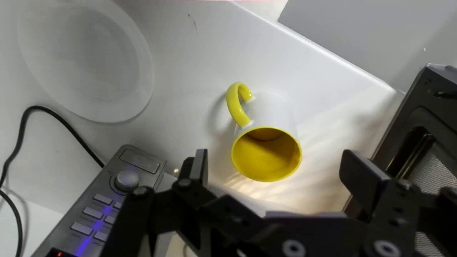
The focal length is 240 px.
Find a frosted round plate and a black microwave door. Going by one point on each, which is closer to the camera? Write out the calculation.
Frosted round plate: pixel (87, 60), depth ~ 34.8 cm
Black microwave door: pixel (423, 124), depth ~ 27.4 cm
Comparison: 27.4 < 34.8
Closer: black microwave door
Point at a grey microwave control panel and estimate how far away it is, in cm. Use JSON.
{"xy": [106, 199], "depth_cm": 31.7}
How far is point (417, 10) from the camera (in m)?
0.432
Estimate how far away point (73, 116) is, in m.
0.410
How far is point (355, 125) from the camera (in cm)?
35.3
